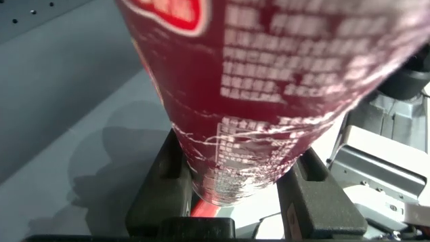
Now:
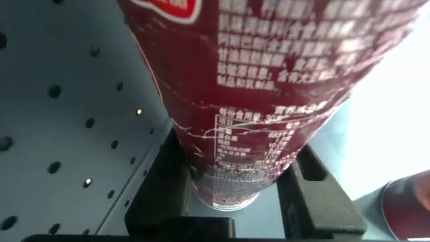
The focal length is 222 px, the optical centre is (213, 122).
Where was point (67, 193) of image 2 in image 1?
out of view
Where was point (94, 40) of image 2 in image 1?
out of view
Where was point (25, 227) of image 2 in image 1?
out of view
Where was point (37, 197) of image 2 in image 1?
out of view
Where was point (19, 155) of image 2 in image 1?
out of view
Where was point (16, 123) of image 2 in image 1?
out of view
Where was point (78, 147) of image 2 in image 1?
out of view
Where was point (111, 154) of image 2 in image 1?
out of view
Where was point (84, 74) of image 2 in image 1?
out of view
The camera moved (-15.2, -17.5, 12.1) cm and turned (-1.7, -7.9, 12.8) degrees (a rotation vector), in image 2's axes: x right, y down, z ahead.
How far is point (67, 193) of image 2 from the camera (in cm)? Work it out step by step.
Match in image 1: out of view, so can't triangulate
Estimated depth: about 11.1 cm
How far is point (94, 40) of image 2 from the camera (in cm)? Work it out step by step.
Match in image 1: out of view, so can't triangulate
Estimated depth: about 9.8 cm
